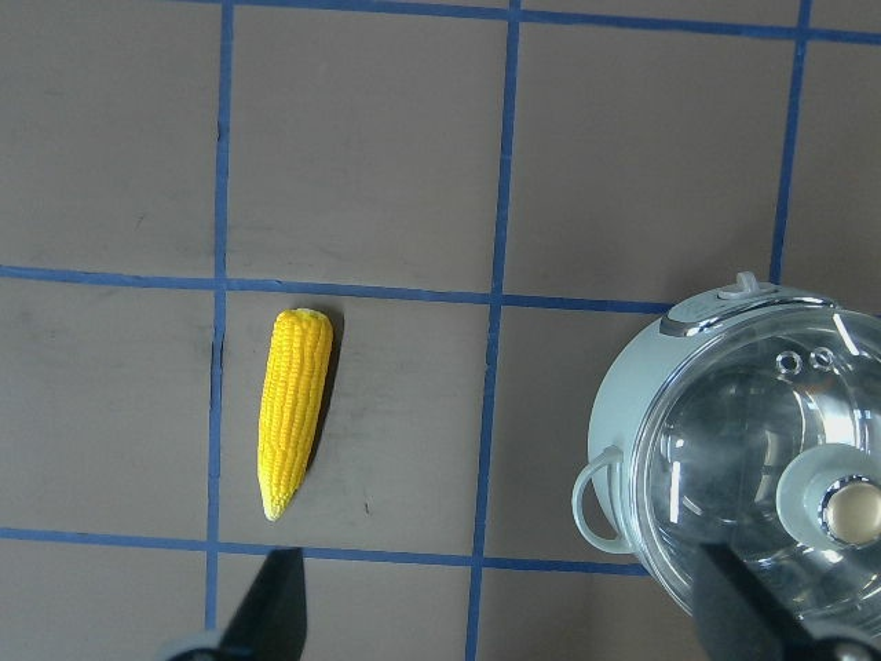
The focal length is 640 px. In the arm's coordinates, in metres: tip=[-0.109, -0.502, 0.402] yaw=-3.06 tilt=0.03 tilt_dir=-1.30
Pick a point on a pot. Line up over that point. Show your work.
Pot: at (735, 433)
Where the gripper would land: (460, 361)
Gap right in the image ≈ 0.203 m
Gap up in the image ≈ -0.045 m
Image right, in the arm's axes = (cos(yaw), sin(yaw)) = (cos(-3.06), sin(-3.06)) = (-0.997, -0.082)
Image up, in the arm's axes = (-sin(yaw), cos(yaw)) = (0.082, -0.997)
Move = gap right * image right + gap up * image up = 0.203 * (-0.997, -0.082) + (-0.045) * (0.082, -0.997) = (-0.206, 0.028) m
Goal = tip + move = (-0.109, -0.502) + (-0.206, 0.028) = (-0.315, -0.474) m
Distance to move = sqrt((-0.206)^2 + 0.028^2) = 0.208 m
Already lined up (within 0.02 m)? 0.208 >= 0.02, so no
